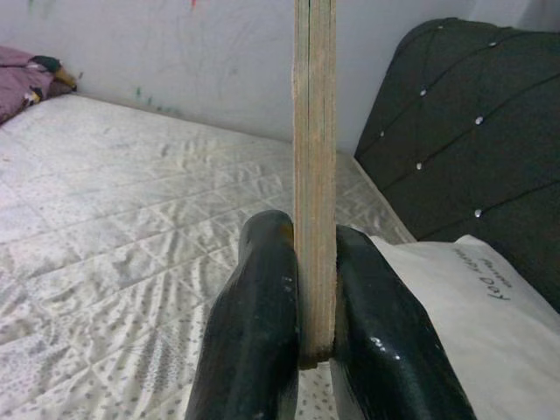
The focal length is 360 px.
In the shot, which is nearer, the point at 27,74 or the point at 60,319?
the point at 60,319

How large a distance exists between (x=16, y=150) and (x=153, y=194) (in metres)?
0.326

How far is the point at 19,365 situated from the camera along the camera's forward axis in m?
0.438

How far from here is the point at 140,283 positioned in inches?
23.47

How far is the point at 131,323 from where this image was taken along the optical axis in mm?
527

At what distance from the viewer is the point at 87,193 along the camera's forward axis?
0.760 m

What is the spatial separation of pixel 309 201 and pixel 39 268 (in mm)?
634

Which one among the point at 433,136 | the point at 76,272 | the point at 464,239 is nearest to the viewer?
the point at 76,272

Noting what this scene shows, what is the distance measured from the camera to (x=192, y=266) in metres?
0.662

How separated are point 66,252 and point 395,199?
86.4 centimetres

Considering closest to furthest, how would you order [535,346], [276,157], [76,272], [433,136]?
1. [535,346]
2. [76,272]
3. [433,136]
4. [276,157]

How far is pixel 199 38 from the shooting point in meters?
1.152

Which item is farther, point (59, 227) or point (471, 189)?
point (471, 189)

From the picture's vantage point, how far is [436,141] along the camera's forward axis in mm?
952

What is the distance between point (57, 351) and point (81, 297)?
9.3cm

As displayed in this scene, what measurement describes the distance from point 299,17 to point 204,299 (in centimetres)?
57.7

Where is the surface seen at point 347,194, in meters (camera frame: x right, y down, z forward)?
(0.203, -0.039, 1.099)

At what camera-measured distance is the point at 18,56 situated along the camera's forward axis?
1087 mm

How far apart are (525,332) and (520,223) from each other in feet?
0.925

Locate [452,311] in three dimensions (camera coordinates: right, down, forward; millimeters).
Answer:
(252, 153, 523)

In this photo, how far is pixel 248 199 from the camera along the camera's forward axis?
92.1 cm

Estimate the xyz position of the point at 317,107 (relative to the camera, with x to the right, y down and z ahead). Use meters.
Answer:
(0.008, -0.021, 0.076)

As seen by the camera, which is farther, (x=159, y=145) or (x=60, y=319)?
(x=159, y=145)
